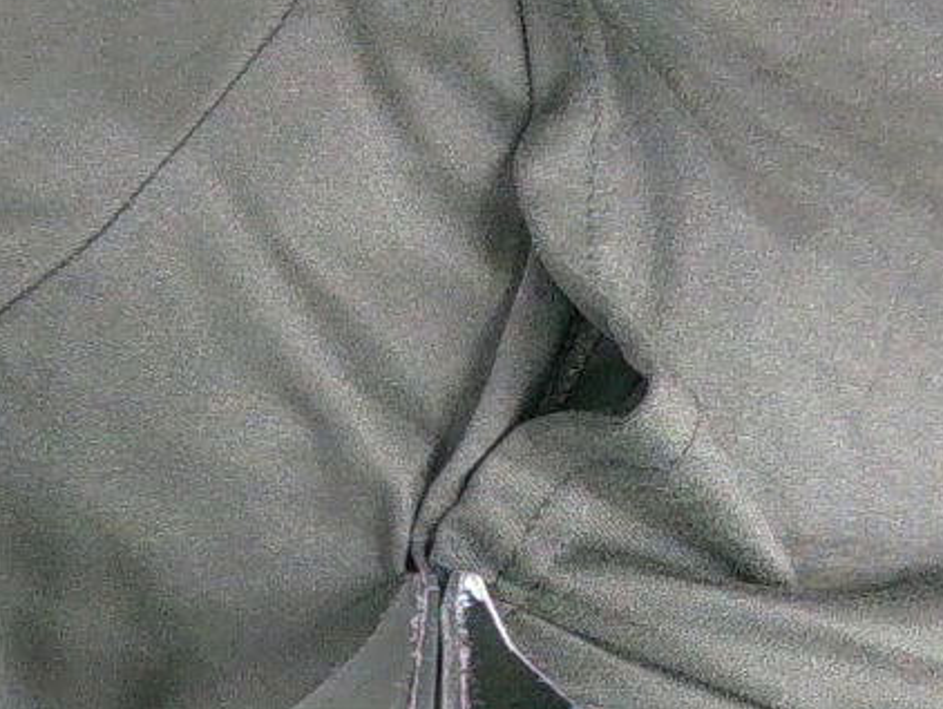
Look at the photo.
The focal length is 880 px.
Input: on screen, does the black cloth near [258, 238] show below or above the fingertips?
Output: Above.
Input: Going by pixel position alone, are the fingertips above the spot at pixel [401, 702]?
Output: Yes.
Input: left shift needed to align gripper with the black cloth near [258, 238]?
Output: Yes.
